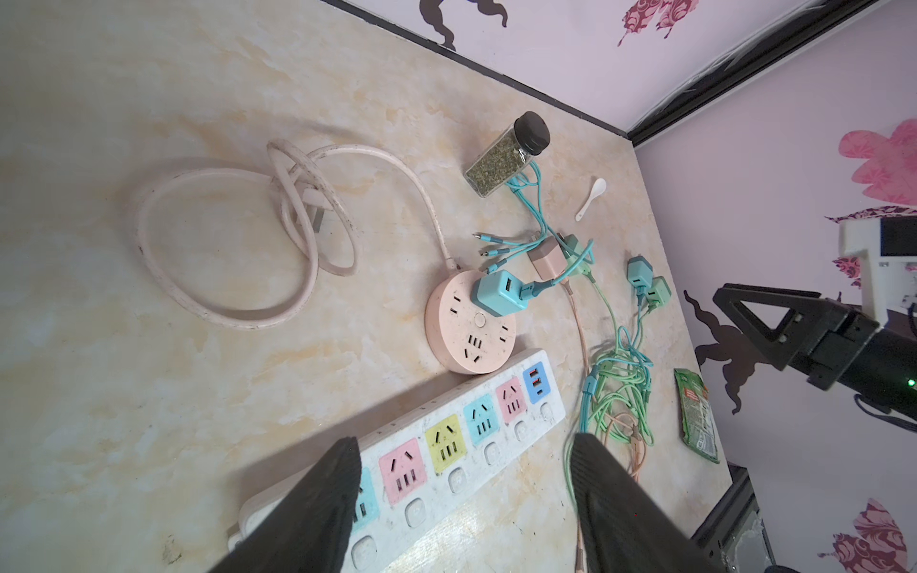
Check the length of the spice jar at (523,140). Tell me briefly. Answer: close to 11.0 cm
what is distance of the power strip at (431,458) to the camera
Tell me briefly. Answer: Roughly 26.6 cm.
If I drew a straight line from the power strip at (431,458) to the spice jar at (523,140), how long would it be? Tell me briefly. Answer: ~30.0 cm
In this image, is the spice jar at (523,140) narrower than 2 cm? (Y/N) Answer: N
